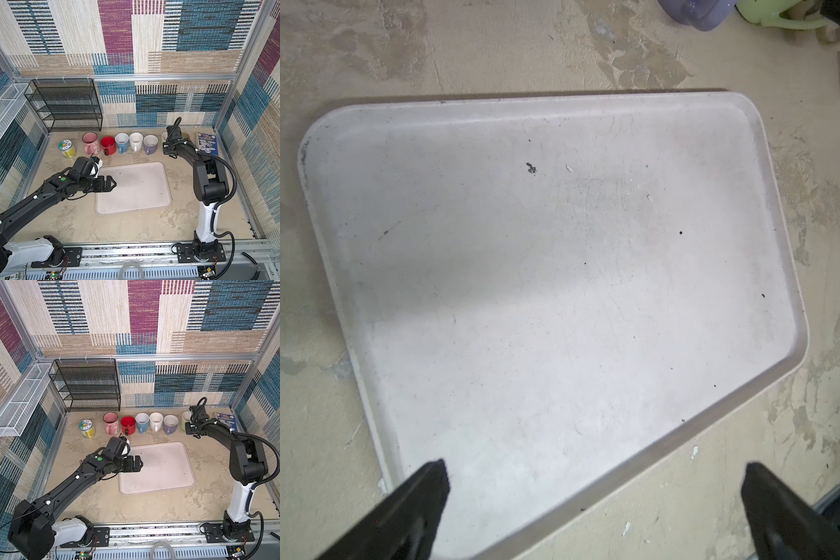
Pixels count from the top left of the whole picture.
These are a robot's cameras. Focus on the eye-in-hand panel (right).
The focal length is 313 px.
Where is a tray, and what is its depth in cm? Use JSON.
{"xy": [310, 145], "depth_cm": 16.8}
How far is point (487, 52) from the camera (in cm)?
22.5
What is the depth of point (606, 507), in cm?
23.5
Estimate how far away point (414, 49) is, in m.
0.205
